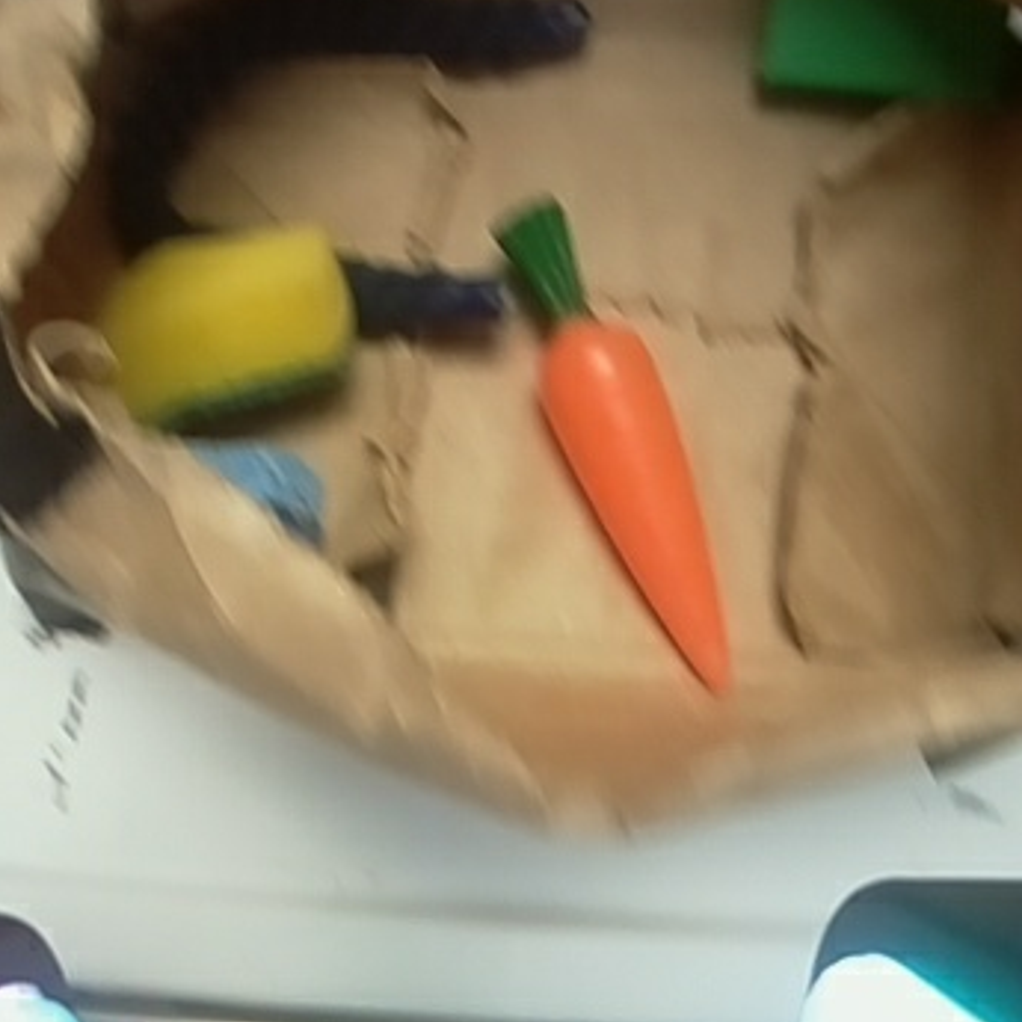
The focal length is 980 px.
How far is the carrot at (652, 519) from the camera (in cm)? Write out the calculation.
Real size ~ 13.1 cm
Endpoints: (527, 207), (721, 691)
Size in pixels = sqrt((721 - 527)**2 + (691 - 207)**2) = 521 px
Depth = focal length * real size / size in pixels = 980 * 13.1 / 521 = 24.6 cm
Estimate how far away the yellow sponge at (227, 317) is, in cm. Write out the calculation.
Real size ~ 4.2 cm
Endpoints: (204, 238), (253, 406)
Size in pixels = sqrt((253 - 204)**2 + (406 - 238)**2) = 175 px
Depth = focal length * real size / size in pixels = 980 * 4.2 / 175 = 23.5 cm
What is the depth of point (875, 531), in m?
0.25
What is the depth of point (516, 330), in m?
0.26
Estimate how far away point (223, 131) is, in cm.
26.4
